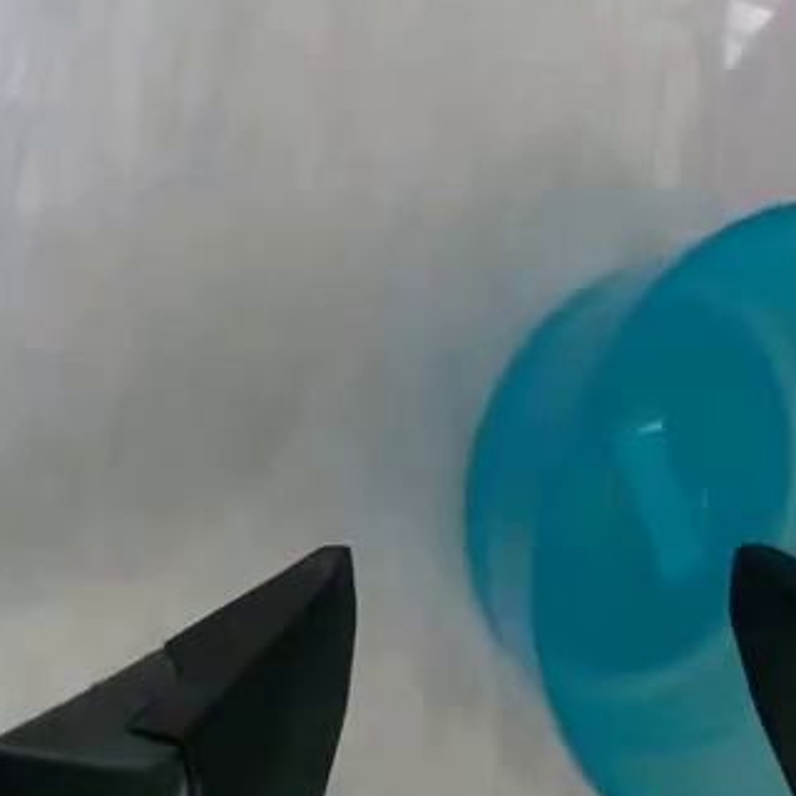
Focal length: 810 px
How far is the turquoise bowl at column 737, row 516 displaced sideways from the gripper fingers? I need it in cm. No need to be exact.
Answer:
6 centimetres to the right
Camera distance of the turquoise bowl at column 737, row 516? I need it in cm. No need to be exact.
Answer:
20 centimetres
